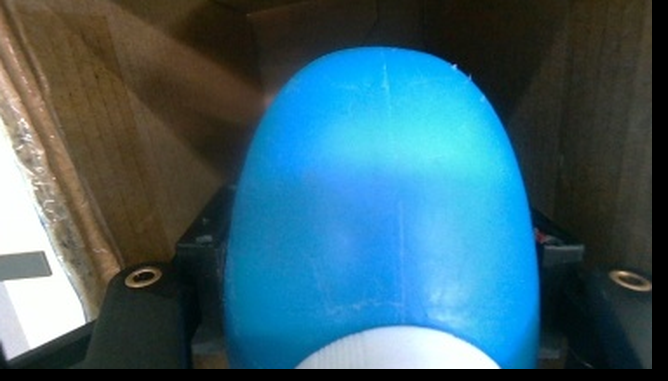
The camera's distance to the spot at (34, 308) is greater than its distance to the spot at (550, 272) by 215mm.
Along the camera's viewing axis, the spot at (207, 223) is 85mm out.
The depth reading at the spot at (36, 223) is 269mm.
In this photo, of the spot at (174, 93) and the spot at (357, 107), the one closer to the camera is the spot at (357, 107).
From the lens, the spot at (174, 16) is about 109mm away.
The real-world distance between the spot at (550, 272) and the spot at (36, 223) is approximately 320mm.
